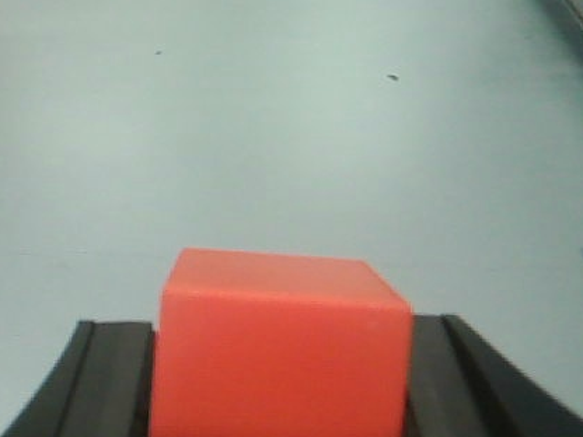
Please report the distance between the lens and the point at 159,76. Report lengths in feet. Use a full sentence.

The z-distance from the camera to the point at 159,76 is 6.5 feet.

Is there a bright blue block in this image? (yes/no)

No.

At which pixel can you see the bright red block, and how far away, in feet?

279,409, 0.3 feet

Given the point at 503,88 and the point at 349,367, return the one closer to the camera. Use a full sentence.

In this photo, of the point at 503,88 and the point at 349,367, the one closer to the camera is the point at 349,367.

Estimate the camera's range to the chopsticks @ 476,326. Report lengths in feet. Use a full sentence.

I'd need a view that shows the chopsticks, and this one doesn't.

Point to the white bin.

I can't tell, because I don't see any white bin.

